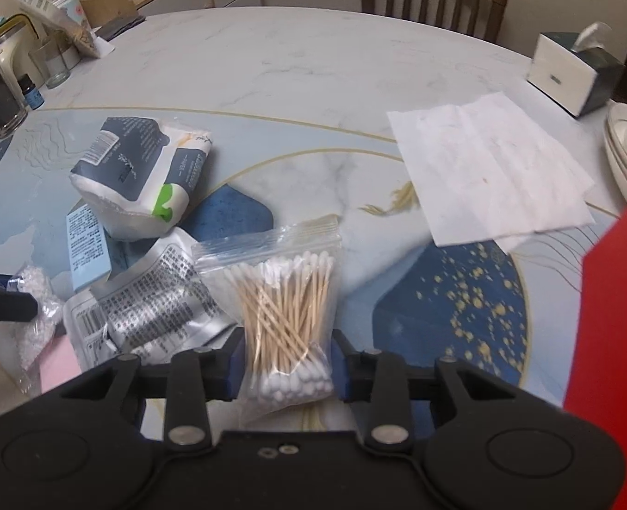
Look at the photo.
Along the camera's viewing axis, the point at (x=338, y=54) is 13.9 in out.
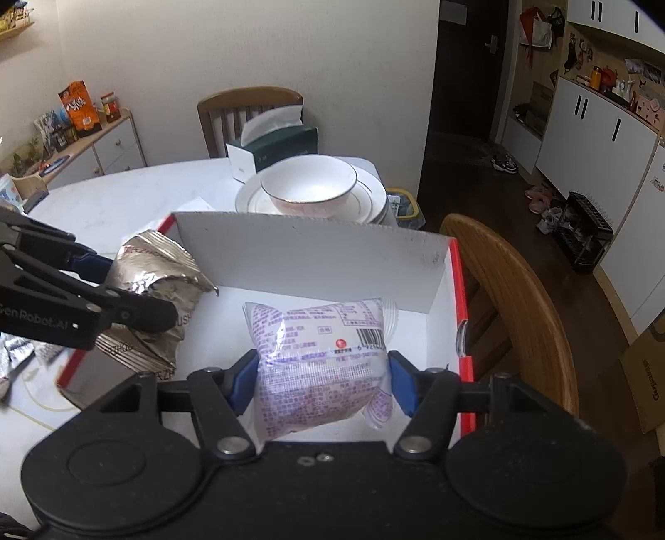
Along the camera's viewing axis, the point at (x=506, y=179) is 80.8 in out.
